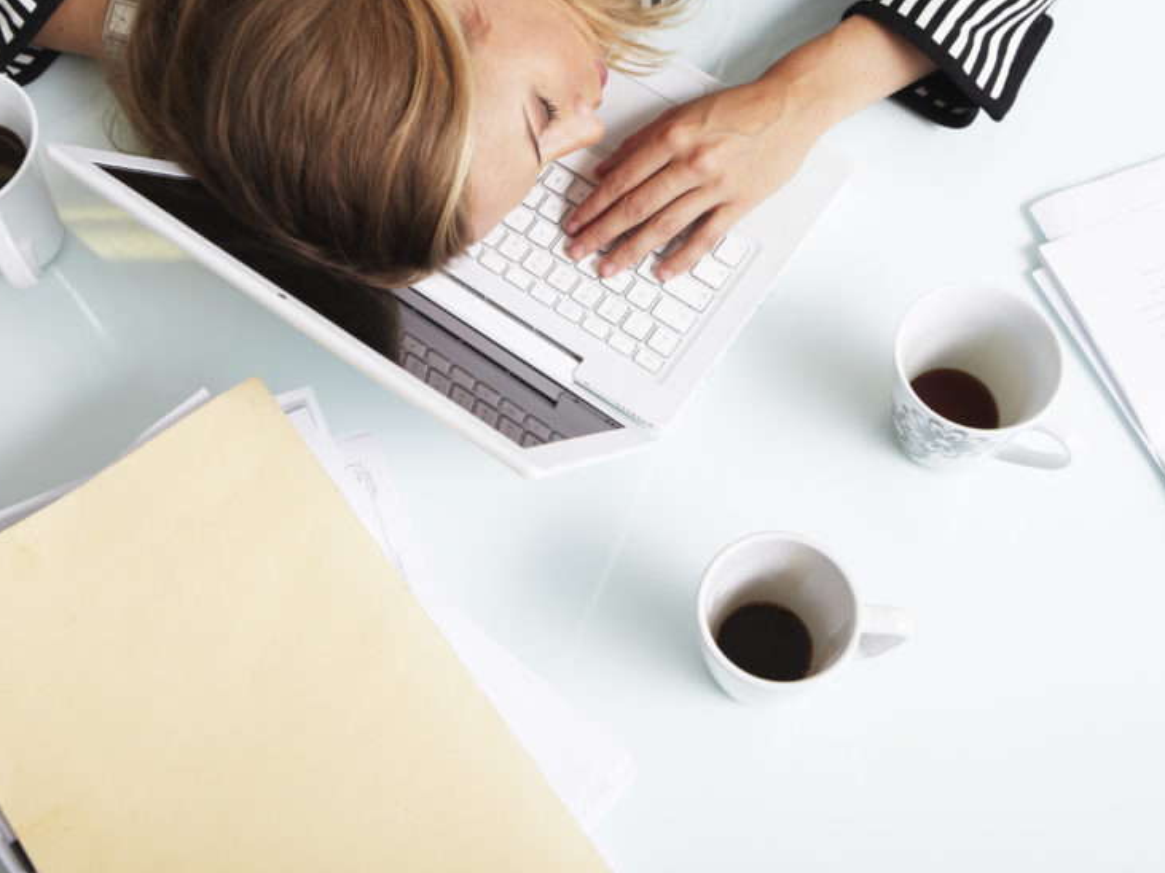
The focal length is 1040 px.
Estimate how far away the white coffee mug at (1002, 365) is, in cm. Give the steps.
Opposite edges: (974, 281), (974, 462)
Physical size: about 12.6 cm
Size in pixels = 462 - 281 = 181 px
Distance = focal length * physical size / size in pixels = 1040 * 12.6 / 181 = 72.4 cm
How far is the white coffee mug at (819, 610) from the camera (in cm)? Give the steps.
Opposite edges: (696, 617), (911, 617)
Physical size: about 13.7 cm
Size in pixels = 911 - 696 = 215 px
Distance = focal length * physical size / size in pixels = 1040 * 13.7 / 215 = 66.3 cm
